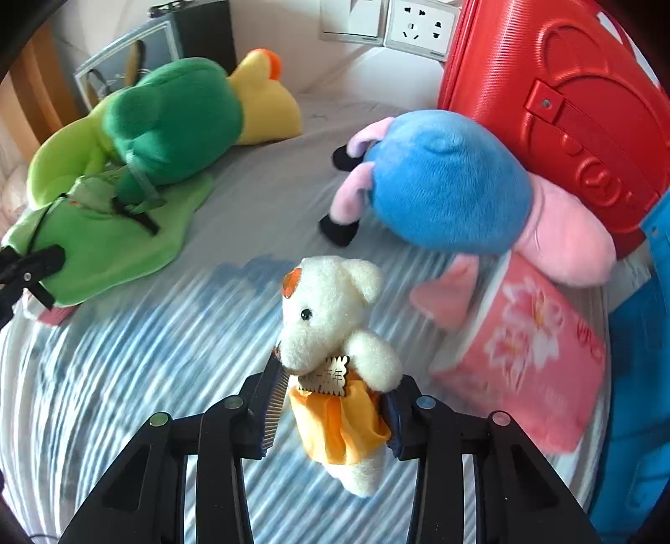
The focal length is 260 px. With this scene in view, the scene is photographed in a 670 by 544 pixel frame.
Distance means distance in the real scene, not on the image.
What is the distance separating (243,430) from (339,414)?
0.035 meters

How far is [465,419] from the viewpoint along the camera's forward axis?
7.1cm

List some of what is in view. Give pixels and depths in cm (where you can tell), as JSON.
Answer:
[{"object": "pink packet", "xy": [527, 351], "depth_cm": 10.0}, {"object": "small white bear", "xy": [330, 309], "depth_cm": 10.0}, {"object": "striped cloth", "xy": [167, 355], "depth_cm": 14.3}, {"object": "red case", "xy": [557, 104]}]

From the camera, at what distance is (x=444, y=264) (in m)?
0.178

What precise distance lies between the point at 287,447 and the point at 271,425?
63 mm

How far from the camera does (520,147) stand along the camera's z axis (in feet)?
0.451

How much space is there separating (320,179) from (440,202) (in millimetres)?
129

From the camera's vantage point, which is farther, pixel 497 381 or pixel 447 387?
pixel 447 387

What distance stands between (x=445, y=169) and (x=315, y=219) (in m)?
0.111

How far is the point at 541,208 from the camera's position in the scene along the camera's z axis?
10.9 cm

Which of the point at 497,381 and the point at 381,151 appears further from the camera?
the point at 381,151

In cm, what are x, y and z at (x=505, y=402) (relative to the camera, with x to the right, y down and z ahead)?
(8.5, 5.7, 9.5)

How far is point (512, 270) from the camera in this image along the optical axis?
12.1 cm

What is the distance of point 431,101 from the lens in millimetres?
261

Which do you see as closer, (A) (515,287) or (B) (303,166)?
(A) (515,287)

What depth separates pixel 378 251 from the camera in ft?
0.594

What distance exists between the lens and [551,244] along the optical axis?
10.8 cm

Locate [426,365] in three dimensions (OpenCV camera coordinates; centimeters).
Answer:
(5.9, 4.9, 14.6)
